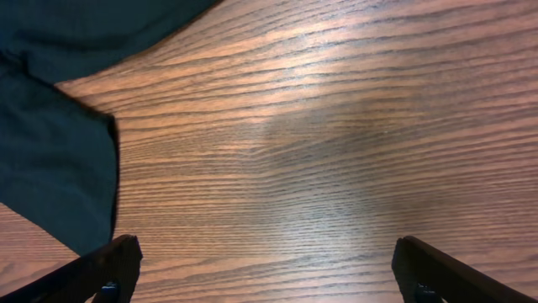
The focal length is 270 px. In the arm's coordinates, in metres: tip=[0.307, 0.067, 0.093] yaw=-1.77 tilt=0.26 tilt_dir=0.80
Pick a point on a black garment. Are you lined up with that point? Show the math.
Black garment: at (65, 37)
Where the gripper would land: (299, 159)
Gap right in the picture ≈ -0.184 m
Gap up in the picture ≈ 0.084 m
Picture right, in the arm's axes = (cos(yaw), sin(yaw)) = (cos(-1.77), sin(-1.77)) = (-0.198, -0.980)
Picture up, in the arm's axes = (-sin(yaw), cos(yaw)) = (0.980, -0.198)
Move = gap right × picture right + gap up × picture up = -0.184 × (-0.198, -0.980) + 0.084 × (0.980, -0.198) = (0.119, 0.164) m
Goal = tip + move = (0.307, 0.067) + (0.119, 0.164) = (0.426, 0.231) m
Distance to move = √(0.119² + 0.164²) = 0.203 m
Lined up (within 0.02 m)? 0.203 ≥ 0.02, so no
